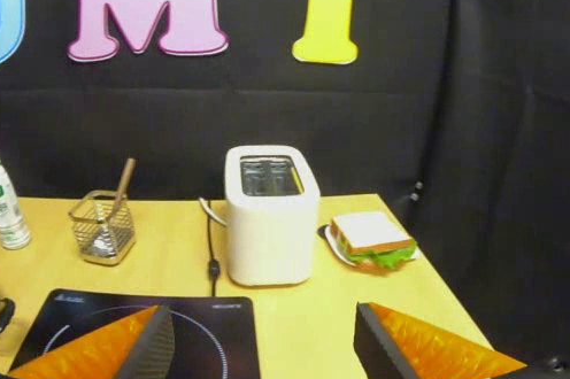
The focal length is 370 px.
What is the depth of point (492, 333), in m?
0.825
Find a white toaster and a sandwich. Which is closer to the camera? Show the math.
White toaster: at (261, 201), depth ≈ 48.4 cm
Sandwich: at (374, 245), depth ≈ 55.1 cm
Compare the depths: 48.4 < 55.1
Closer: white toaster
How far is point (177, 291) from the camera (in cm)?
51.9
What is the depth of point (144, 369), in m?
0.098
